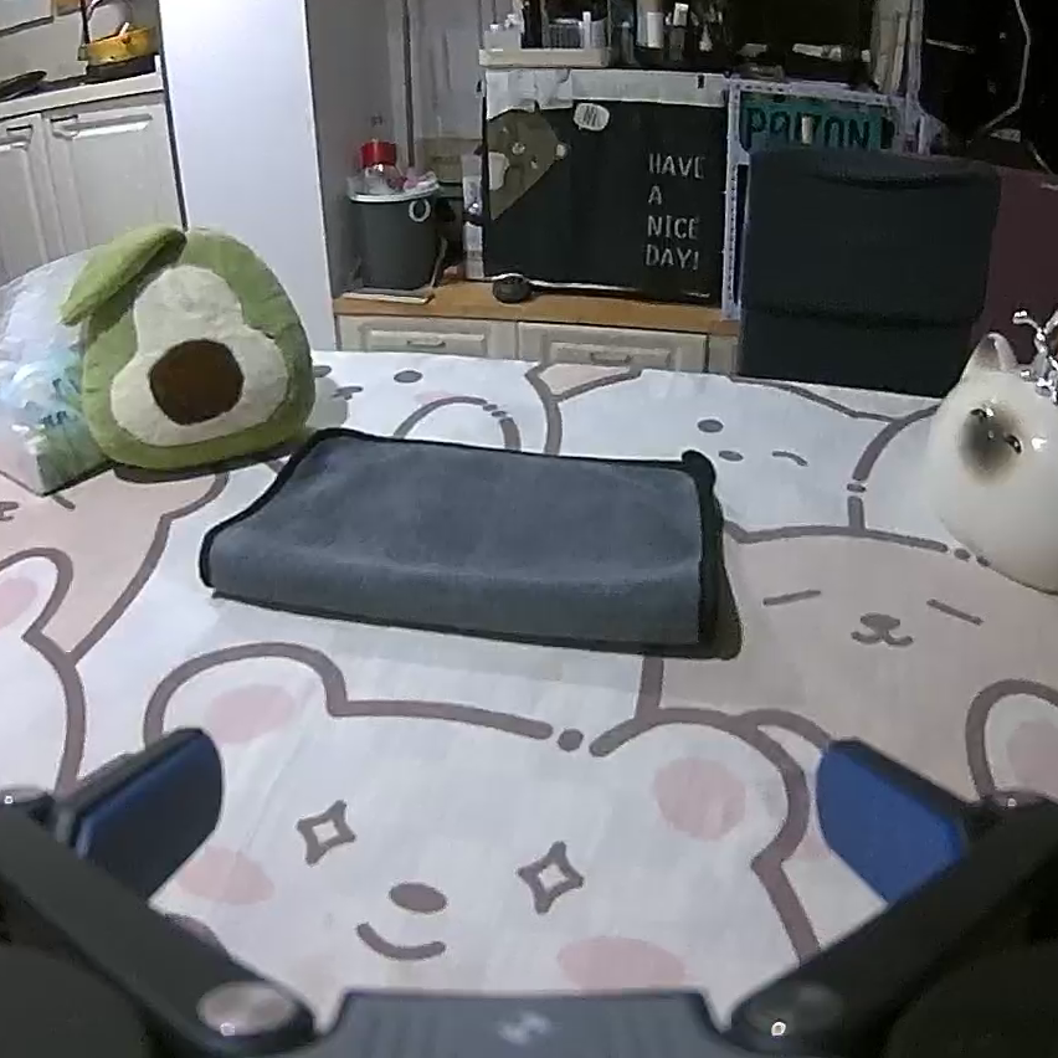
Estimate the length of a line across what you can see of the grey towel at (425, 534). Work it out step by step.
True size ≈ 30.1 cm
Opposite edges: (227, 521), (721, 554)
Size in the image = √((721 - 227)² + (554 - 521)²) = 495 px
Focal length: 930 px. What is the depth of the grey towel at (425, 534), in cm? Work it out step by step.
Distance = focal length · true size / size in the image = 930 · 30.1 / 495 = 56.6 cm
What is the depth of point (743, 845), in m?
0.38
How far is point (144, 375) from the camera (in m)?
0.62
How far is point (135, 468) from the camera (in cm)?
66.5
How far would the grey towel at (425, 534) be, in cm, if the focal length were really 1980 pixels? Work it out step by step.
Distance = focal length · true size / size in the image = 1980 · 30.1 / 495 = 120.4 cm
